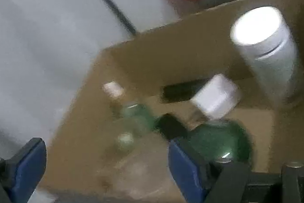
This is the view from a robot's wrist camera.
real distance the small dropper bottle at pixel (115, 94) to the white charger block at pixel (216, 94) (inches): 4.9
the white charger block at pixel (216, 94) aperture needed (inches): 2.0
the white charger block at pixel (216, 94) depth (from camera) (inches): 14.5
